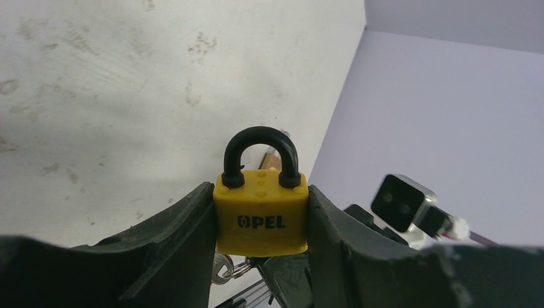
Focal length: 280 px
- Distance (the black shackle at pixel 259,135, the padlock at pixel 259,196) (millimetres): 27
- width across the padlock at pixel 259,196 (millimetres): 42
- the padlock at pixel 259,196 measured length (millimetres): 62
